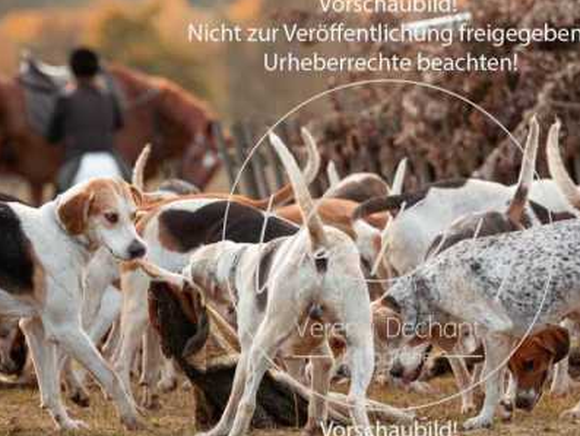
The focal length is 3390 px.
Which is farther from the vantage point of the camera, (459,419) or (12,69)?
(12,69)

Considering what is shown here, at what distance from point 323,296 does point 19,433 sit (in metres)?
2.89

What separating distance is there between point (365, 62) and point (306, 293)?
1312cm

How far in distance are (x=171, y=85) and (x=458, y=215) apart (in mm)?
18368

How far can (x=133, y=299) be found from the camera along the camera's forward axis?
698 inches

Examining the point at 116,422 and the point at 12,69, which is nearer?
the point at 116,422

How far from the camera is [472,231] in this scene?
16.7 meters

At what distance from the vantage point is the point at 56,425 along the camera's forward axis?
52.1 ft

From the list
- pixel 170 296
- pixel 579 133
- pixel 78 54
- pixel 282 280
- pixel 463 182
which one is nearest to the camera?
pixel 282 280

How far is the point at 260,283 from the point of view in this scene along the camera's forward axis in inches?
556

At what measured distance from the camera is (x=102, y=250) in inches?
684

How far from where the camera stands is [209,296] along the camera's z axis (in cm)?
1560

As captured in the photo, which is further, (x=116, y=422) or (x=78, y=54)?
(x=78, y=54)

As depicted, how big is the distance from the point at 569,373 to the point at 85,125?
45.8ft

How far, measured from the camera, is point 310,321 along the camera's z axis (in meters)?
13.6

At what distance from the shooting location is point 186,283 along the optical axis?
1549cm

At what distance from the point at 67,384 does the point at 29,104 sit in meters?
15.3

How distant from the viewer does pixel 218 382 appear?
15.3m

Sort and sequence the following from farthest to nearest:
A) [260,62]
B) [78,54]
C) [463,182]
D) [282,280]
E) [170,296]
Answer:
[260,62] > [78,54] > [463,182] > [170,296] > [282,280]

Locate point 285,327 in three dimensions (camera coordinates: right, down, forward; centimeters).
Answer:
(-2, 43, 1343)

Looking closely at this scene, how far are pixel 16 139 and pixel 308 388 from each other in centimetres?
1882

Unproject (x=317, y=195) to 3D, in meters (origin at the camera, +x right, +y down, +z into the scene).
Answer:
(0.23, -0.19, 27.95)

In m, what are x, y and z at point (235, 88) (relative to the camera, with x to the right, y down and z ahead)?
(-1.27, -3.04, 79.73)
